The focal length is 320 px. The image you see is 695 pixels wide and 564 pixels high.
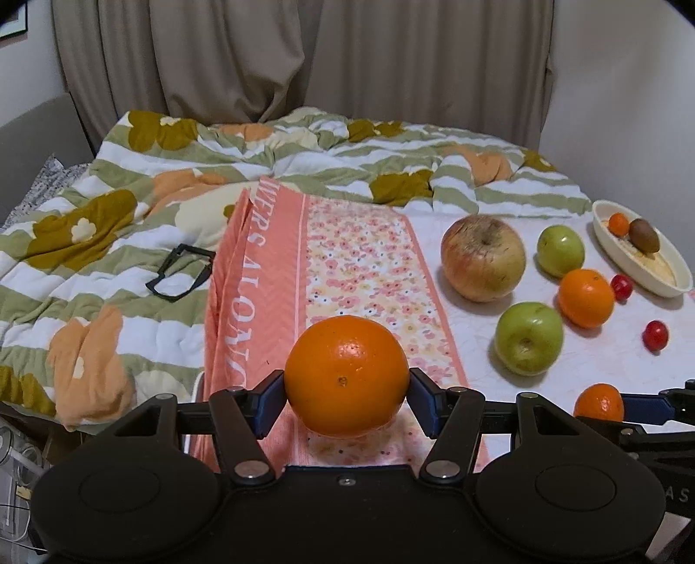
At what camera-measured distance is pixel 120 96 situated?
901mm

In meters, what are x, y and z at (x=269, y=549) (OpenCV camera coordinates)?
(-0.013, 0.040, 0.040)

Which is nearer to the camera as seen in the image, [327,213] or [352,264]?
[352,264]

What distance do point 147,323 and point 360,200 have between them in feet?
1.67

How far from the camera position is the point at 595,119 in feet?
2.65

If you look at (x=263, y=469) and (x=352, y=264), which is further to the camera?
(x=352, y=264)

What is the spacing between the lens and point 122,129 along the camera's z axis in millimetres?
706

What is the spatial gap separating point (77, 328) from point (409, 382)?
0.61 meters

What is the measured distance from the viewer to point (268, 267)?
282 millimetres

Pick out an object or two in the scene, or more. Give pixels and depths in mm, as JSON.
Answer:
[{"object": "folded pink floral cloth", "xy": [348, 260], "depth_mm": 291}, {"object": "green-striped flowered quilt", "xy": [130, 217], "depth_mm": 651}]

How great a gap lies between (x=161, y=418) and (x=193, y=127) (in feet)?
3.22

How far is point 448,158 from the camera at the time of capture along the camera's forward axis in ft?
2.66

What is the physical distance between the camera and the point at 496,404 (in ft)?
0.32

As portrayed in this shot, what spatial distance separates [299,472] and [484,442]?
0.16 metres

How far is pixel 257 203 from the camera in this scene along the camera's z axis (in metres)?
0.34

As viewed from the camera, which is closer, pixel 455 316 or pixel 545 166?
pixel 455 316

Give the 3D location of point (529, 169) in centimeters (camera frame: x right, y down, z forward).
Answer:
(62.2, -45.7, 91.9)

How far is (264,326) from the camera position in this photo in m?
0.24
